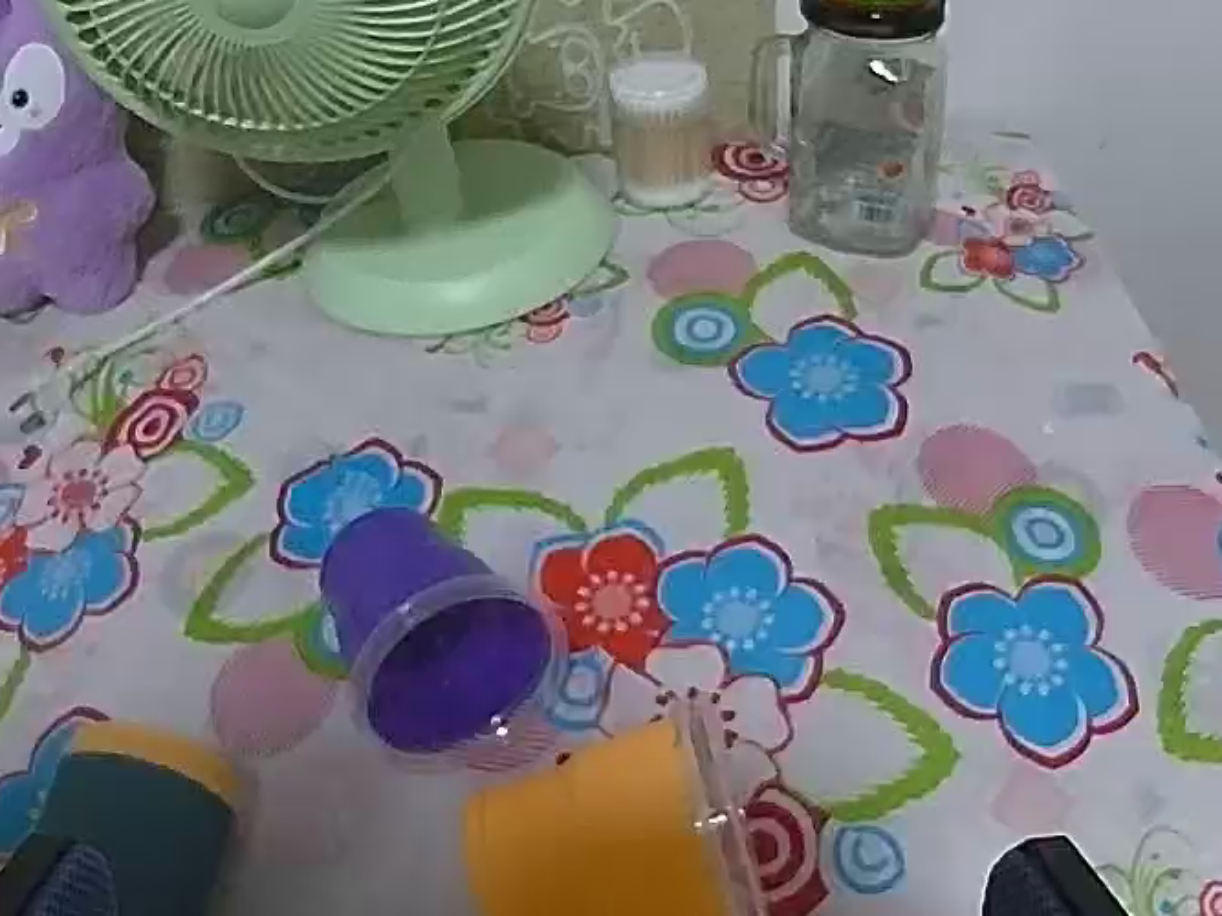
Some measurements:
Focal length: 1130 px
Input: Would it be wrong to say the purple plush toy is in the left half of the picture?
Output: No
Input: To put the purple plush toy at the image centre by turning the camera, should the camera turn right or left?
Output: Left
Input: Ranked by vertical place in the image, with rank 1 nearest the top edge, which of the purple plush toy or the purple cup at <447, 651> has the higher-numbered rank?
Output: The purple cup
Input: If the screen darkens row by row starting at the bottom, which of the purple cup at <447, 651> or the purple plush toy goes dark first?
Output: The purple cup
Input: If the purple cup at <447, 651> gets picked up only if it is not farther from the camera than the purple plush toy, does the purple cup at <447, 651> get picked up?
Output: Yes
